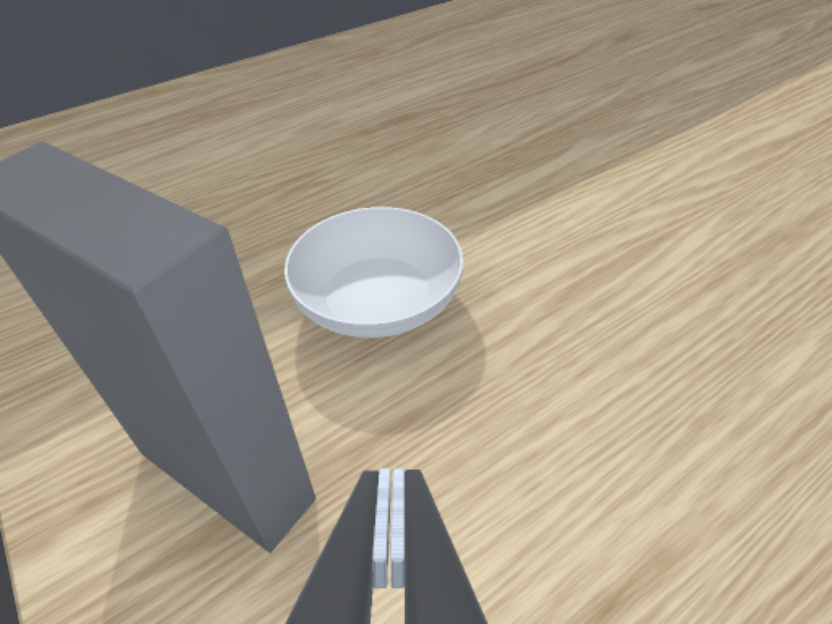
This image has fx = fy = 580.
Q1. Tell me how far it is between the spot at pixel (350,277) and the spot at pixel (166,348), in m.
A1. 0.216

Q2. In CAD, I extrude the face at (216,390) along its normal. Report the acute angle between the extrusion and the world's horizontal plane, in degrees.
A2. 0

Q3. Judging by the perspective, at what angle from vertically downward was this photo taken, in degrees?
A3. 44

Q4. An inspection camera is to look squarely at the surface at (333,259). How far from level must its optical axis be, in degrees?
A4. 55

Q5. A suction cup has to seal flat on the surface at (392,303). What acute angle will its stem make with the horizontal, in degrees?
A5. 90

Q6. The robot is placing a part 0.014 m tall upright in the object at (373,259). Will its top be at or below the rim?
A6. Yes.

